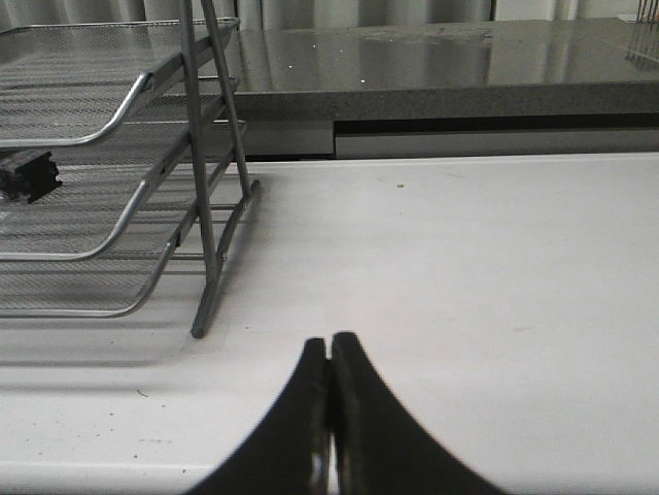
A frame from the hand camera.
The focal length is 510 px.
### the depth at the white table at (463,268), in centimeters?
45.9

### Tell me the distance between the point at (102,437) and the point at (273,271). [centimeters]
19.7

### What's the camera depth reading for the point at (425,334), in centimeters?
38.4

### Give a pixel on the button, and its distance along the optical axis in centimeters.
Not found.

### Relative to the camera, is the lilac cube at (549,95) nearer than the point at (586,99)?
No lilac cube in view.

